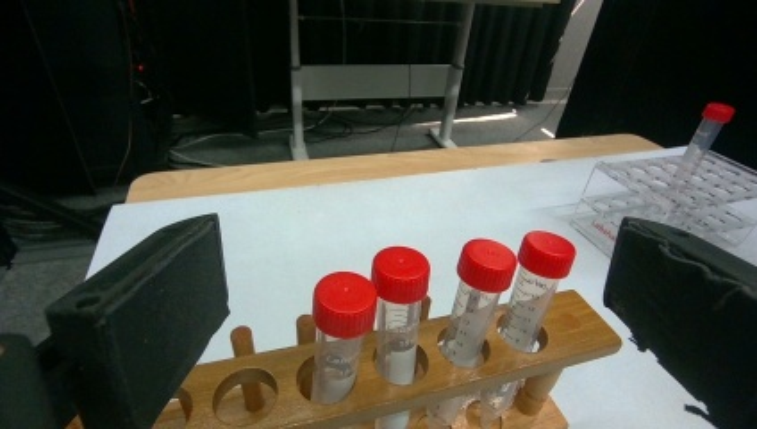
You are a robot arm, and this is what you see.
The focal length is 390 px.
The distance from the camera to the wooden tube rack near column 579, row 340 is 17 cm.
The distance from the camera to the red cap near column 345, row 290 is 13 cm.
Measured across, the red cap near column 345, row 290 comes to 2 cm.
